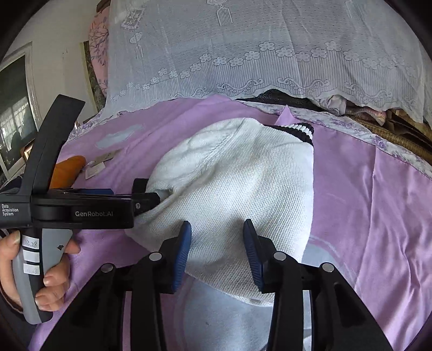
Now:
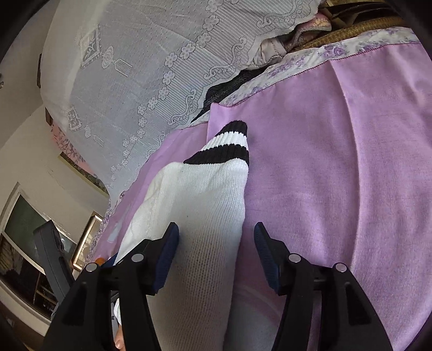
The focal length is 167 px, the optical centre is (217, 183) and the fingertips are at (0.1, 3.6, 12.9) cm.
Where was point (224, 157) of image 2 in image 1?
[303, 139]
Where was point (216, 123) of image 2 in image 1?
[284, 119]
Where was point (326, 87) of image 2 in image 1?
[366, 158]
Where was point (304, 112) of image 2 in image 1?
[350, 162]
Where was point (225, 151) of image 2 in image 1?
[304, 136]
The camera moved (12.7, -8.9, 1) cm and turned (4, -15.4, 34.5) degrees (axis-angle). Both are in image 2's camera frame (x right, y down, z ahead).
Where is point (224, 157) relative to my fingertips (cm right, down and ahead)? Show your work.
Same point in image 1: (303, 139)
Lens distortion: too large to triangulate
Depth ≈ 17.9 cm
Right of the camera = (x − centre x) × depth ÷ focal length = (224 − 217) × 17.9 ÷ 167 = 0.8 cm
Down from the camera = (y − centre y) × depth ÷ focal length = (157 − 183) × 17.9 ÷ 167 = -2.8 cm
Offset = (right, down, depth) − fingertips = (0.8, -2.8, 17.9) − (0.1, 3.6, 12.9) = (0.7, -6.4, 5.0) cm
Between the fingers? no
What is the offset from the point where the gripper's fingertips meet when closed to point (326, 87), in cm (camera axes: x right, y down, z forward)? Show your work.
Same point in image 1: (366, 158)
Lens distortion: too large to triangulate
Depth ≈ 14.1 cm
Right of the camera ≈ 12.9 cm
Down from the camera ≈ -11.4 cm
Offset = (right, down, depth) − fingertips = (12.9, -11.4, 14.1) − (0.1, 3.6, 12.9) = (12.8, -15.0, 1.2) cm
Between the fingers? no
